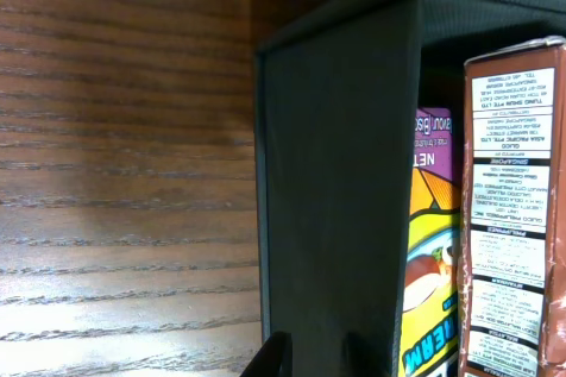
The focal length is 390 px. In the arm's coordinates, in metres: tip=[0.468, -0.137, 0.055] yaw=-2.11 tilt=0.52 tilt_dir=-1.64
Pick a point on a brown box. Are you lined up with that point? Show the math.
Brown box: pixel (563, 99)
Where the gripper would land: (239, 267)
Gap right in the image ≈ 0.050 m
Gap up in the image ≈ 0.060 m
Image right, in the arm's axes = (cos(yaw), sin(yaw)) = (cos(-2.11), sin(-2.11)) = (-0.513, -0.858)
Image up, in the arm's axes = (-sin(yaw), cos(yaw)) = (0.858, -0.513)
Move = gap right · image right + gap up · image up = 0.050 · (-0.513, -0.858) + 0.060 · (0.858, -0.513) = (0.026, -0.074) m
Target = tip + move = (0.468, -0.137) + (0.026, -0.074) = (0.494, -0.211) m
Length of the move = √(0.026² + (-0.074)²) = 0.078 m
Lined up (within 0.02 m)? 0.078 ≥ 0.02, so no
